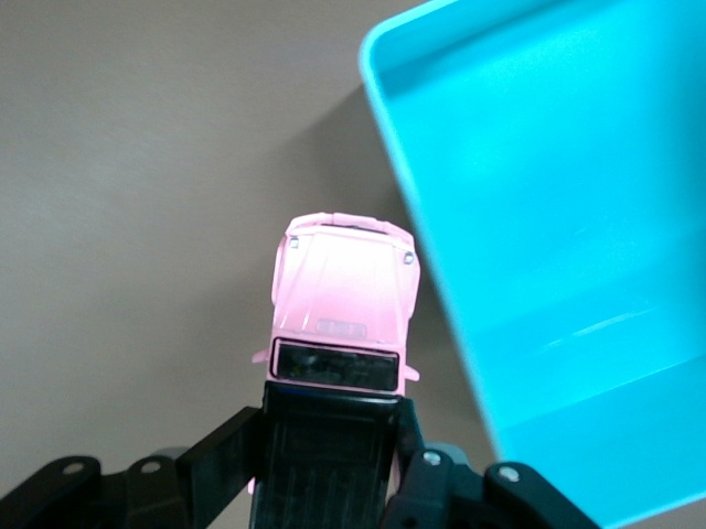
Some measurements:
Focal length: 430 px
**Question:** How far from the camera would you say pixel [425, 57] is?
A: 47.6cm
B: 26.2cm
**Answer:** B

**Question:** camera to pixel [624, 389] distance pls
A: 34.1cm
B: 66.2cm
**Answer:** A

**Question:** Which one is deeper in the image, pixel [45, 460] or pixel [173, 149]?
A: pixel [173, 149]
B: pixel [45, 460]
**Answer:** B

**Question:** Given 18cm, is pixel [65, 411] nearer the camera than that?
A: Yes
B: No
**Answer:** B

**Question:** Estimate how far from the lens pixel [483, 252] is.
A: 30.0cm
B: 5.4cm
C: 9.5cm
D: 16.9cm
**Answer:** A

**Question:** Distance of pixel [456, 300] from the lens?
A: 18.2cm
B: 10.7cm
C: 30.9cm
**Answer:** C

